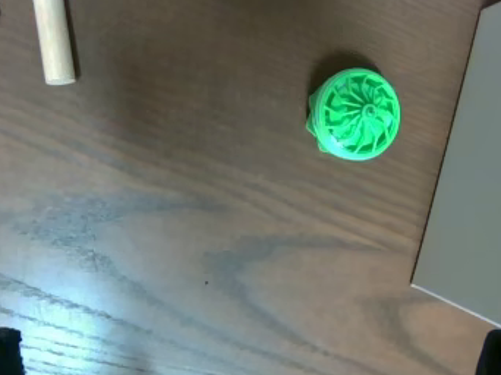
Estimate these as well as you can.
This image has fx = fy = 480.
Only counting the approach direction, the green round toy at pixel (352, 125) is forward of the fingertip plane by 18 cm.
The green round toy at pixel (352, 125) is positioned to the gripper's right.
